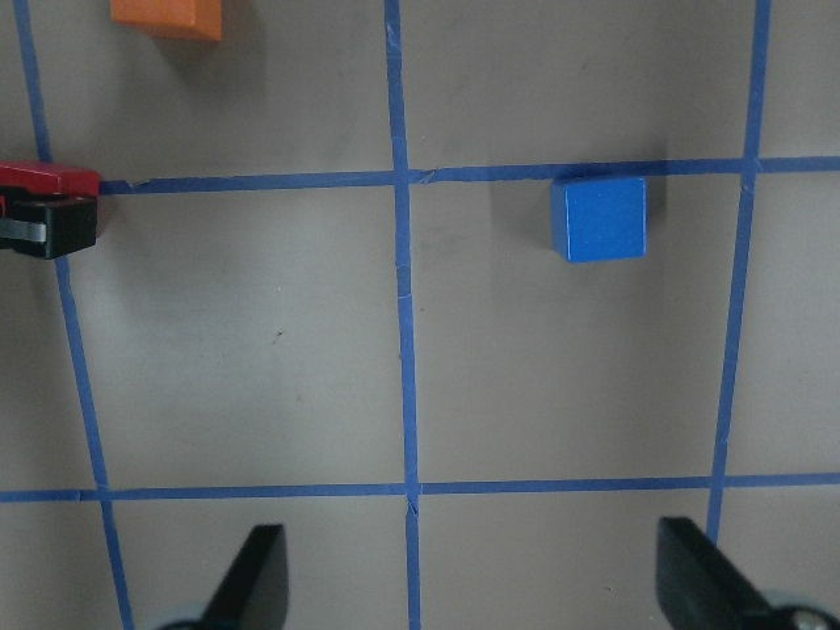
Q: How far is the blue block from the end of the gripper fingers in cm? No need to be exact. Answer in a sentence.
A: The distance separating the blue block from the fingertips is 26 centimeters.
